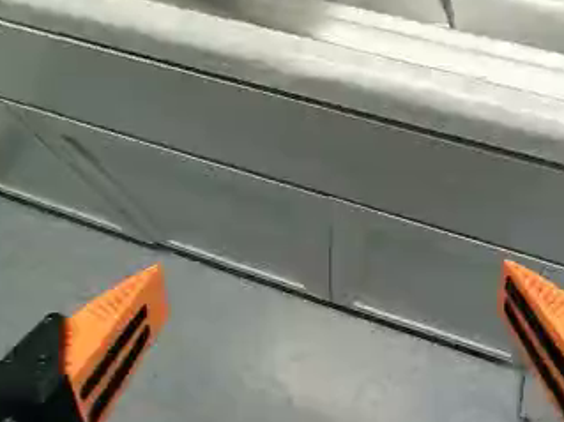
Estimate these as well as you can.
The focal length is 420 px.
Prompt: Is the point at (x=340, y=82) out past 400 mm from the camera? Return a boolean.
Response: false

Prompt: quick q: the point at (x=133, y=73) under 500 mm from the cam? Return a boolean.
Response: true

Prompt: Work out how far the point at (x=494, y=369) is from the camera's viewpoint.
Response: about 940 mm

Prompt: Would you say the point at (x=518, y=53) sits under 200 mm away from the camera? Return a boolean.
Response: false

